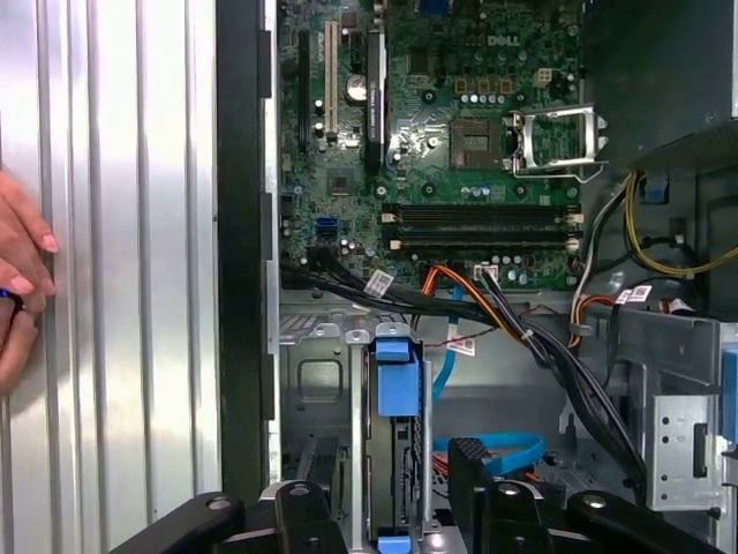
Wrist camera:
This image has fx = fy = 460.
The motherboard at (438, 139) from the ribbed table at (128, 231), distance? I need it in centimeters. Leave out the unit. 26.8
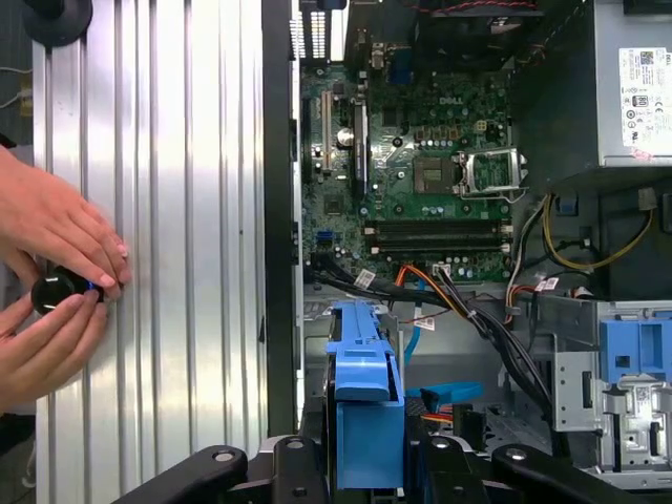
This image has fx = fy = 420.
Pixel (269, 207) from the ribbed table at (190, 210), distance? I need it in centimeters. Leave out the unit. 21.2
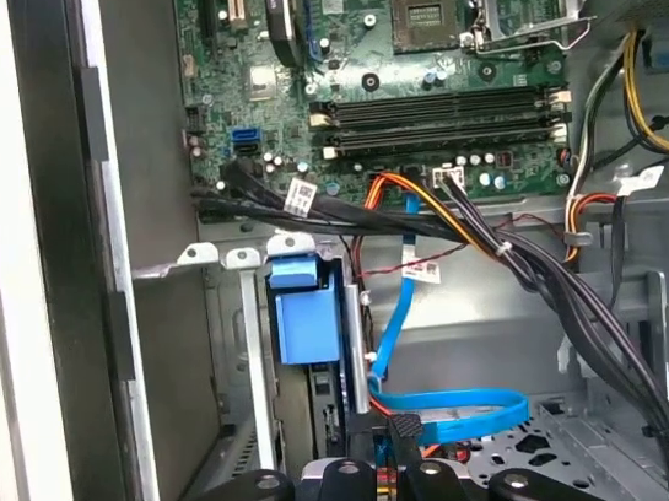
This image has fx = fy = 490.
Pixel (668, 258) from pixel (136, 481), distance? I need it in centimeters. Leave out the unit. 24.4
